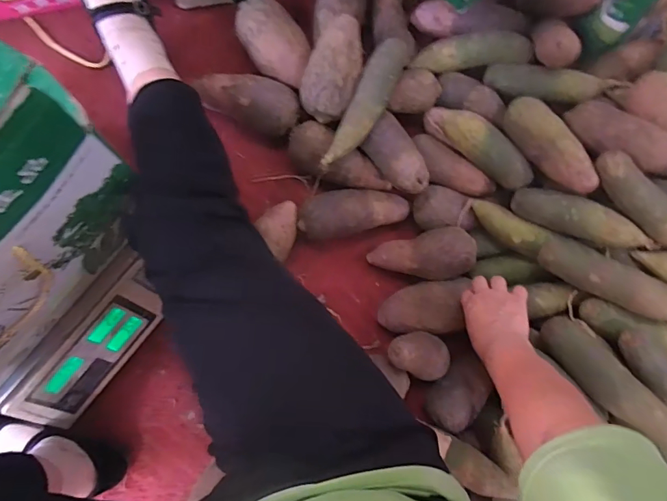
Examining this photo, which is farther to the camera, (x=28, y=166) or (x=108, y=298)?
(x=108, y=298)

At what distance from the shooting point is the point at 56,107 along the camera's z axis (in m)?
0.29

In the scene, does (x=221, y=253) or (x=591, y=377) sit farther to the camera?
(x=591, y=377)

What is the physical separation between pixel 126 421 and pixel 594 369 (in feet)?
2.24

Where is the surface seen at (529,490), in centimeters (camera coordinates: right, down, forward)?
(13.3, 16.3, 29.7)

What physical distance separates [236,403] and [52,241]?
9.12 inches

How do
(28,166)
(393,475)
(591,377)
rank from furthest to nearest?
(591,377) → (393,475) → (28,166)

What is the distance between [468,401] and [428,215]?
0.30 m

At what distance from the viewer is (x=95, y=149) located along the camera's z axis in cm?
37.3

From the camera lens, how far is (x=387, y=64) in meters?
0.67

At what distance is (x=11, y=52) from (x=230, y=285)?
0.26 m

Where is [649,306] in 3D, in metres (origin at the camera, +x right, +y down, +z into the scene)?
(0.435, 0.076, 0.601)

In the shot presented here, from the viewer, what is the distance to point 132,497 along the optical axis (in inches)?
26.01

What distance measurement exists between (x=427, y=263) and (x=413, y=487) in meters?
0.34

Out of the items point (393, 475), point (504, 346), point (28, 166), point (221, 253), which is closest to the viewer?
point (28, 166)

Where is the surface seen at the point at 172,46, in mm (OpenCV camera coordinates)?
(-276, -350, 750)

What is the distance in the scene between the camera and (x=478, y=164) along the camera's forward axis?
700 millimetres

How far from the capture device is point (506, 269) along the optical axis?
71.3 centimetres

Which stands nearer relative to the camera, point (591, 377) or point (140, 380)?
point (591, 377)

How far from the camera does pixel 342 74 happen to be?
2.150 feet

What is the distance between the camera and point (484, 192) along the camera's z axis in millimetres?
716

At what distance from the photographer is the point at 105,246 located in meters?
0.51

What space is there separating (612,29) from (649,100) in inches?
5.50
